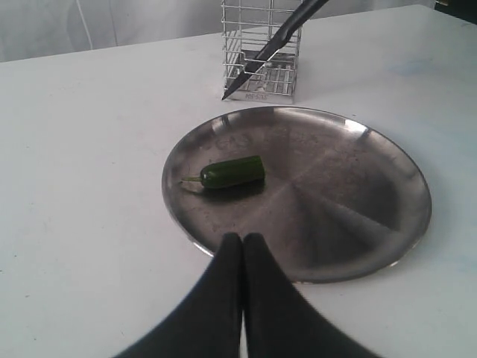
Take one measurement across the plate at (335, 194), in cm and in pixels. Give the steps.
Actual size ≈ 25.1 cm
Edges: (172, 151), (424, 233)
Size in pixels = √((424 − 172)² + (233 − 151)²) = 265 px
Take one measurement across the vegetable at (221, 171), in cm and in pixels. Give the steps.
Actual size ≈ 2.7 cm
Edges: (220, 162), (225, 188)
Size in pixels = √((225 − 220)² + (188 − 162)²) = 26 px
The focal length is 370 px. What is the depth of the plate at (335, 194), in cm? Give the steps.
Distance from the camera = focal length × actual size / size in pixels = 370 × 25.1 / 265 = 35.0 cm
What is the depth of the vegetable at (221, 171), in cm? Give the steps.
Distance from the camera = focal length × actual size / size in pixels = 370 × 2.7 / 26 = 38.4 cm
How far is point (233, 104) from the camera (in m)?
0.522
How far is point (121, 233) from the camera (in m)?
0.322
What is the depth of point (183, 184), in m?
0.366
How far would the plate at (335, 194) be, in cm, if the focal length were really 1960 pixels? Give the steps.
Distance from the camera = focal length × actual size / size in pixels = 1960 × 25.1 / 265 = 185.6 cm
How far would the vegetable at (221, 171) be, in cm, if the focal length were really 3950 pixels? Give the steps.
Distance from the camera = focal length × actual size / size in pixels = 3950 × 2.7 / 26 = 410.2 cm
